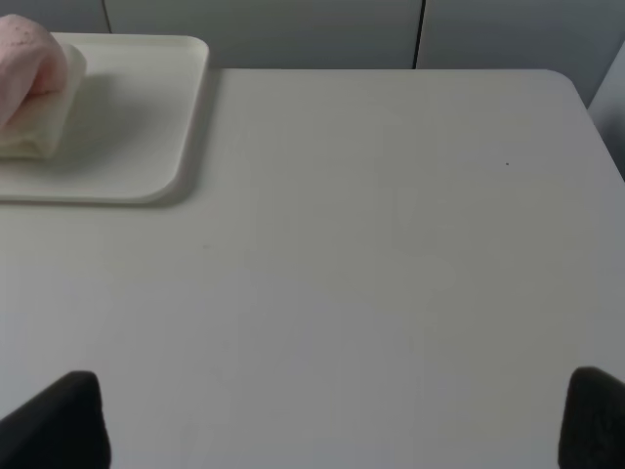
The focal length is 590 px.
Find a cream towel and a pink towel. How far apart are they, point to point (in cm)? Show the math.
Cream towel: pixel (34, 121), depth: about 51.5 cm
Pink towel: pixel (28, 54), depth: about 48.8 cm
Difference across the image: about 5.0 cm
Depth difference = 51.5 - 48.8 = 2.7 cm
Total distance = sqrt(difference across the image^2 + depth difference^2) = sqrt(5.0^2 + 2.7^2) = 5.7 cm
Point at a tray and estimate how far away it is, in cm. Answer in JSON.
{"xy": [128, 128], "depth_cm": 55.6}
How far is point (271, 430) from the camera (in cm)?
37.8
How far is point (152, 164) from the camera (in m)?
0.528
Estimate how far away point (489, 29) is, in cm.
66.1
